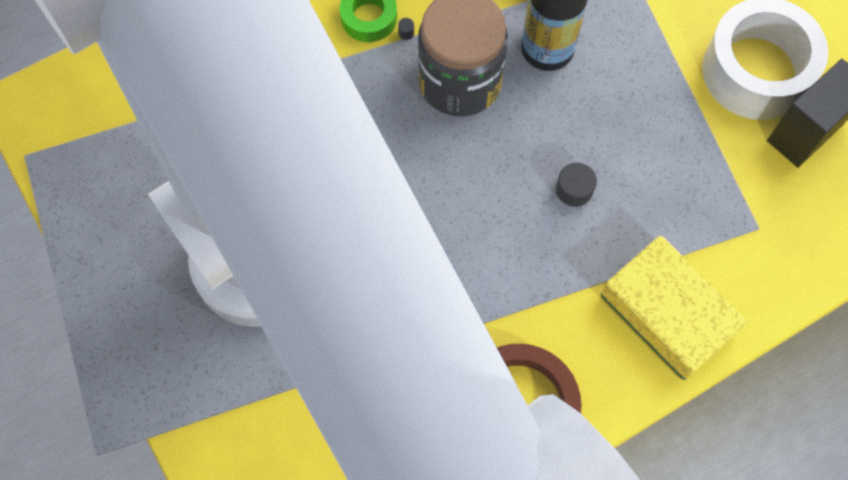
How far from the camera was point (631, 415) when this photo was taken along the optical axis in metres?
0.912

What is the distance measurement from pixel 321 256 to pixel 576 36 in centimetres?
70.9

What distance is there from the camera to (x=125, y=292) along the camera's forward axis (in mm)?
949

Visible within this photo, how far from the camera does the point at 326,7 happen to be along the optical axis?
1057 mm

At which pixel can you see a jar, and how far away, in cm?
(461, 55), 91.6 cm

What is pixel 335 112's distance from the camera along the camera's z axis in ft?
1.102

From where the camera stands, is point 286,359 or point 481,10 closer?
point 286,359

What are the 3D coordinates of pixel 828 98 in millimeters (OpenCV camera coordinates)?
(361, -126, 933)

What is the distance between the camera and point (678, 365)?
2.964ft

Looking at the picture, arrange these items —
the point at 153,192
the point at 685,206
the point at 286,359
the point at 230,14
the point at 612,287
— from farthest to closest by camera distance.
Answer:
1. the point at 685,206
2. the point at 612,287
3. the point at 153,192
4. the point at 286,359
5. the point at 230,14

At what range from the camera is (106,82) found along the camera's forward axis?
102.7 centimetres

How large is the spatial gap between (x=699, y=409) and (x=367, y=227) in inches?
60.31

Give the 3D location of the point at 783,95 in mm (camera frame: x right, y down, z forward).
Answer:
(332, -134, 967)

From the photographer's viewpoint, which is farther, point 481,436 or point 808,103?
point 808,103

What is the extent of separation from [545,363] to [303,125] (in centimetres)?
61.0

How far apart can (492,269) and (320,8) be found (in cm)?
32.5

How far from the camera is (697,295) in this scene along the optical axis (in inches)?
35.76

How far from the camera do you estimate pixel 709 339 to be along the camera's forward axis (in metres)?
0.895
